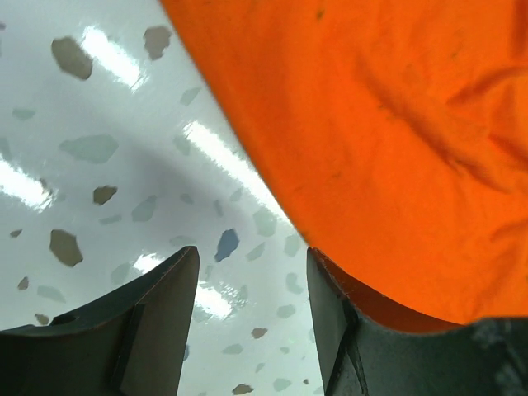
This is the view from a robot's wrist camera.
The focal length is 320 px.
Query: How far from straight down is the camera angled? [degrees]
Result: 25
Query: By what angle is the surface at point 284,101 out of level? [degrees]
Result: 1
